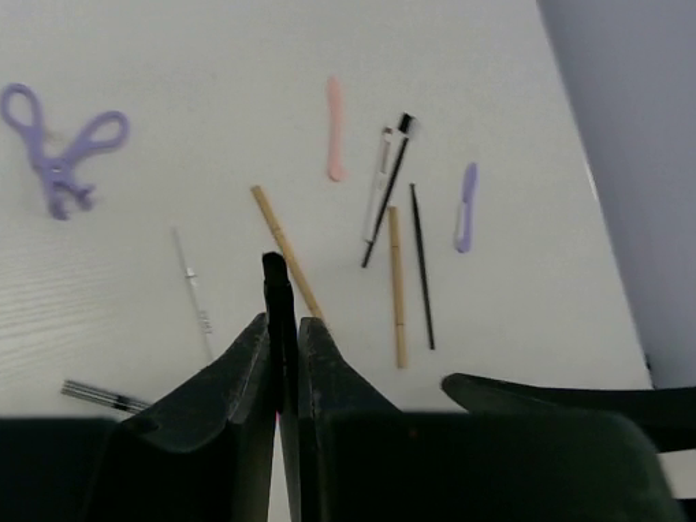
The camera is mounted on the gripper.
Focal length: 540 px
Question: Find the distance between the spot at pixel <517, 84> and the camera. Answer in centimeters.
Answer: 65.8 centimeters.

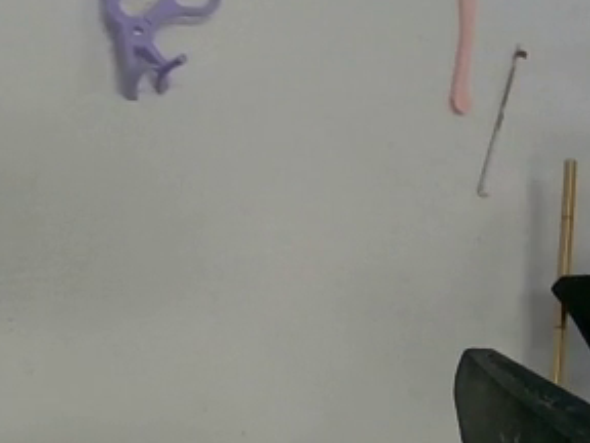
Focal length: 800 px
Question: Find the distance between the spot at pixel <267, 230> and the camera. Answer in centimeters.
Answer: 45.2 centimeters.

